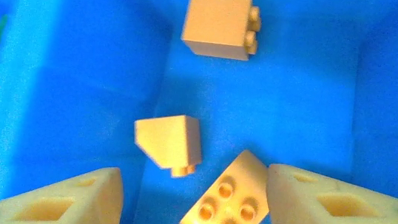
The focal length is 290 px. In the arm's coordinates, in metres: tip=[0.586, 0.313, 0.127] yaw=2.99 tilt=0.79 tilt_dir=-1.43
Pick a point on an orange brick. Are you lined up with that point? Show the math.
Orange brick: at (229, 206)
Where the gripper would land if lowered straight down: (233, 171)
Error right in the picture ≈ -0.003 m
Error up in the picture ≈ -0.019 m
Picture right, in the arm's axes = (cos(yaw), sin(yaw)) = (cos(2.99), sin(2.99)) = (-0.989, 0.151)
Picture up, in the arm's axes = (-sin(yaw), cos(yaw)) = (-0.151, -0.989)
Move = error right × picture right + error up × picture up = -0.003 × (-0.989, 0.151) + (-0.019) × (-0.151, -0.989) = (0.006, 0.018) m
Goal = tip + move = (0.586, 0.313) + (0.006, 0.018) = (0.592, 0.331) m
Length of the move = √(0.006² + 0.018²) = 0.019 m
Lined up (within 0.02 m)? 0.019 < 0.02, so yes
